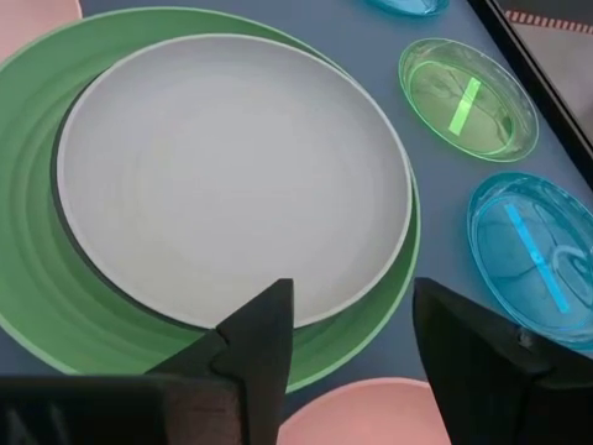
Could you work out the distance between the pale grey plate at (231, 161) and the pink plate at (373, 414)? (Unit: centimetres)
17.1 cm
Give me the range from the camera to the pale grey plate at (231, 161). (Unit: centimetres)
25.5 cm
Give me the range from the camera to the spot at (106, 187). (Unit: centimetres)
22.0 cm
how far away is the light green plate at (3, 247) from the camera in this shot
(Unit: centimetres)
19.0 cm
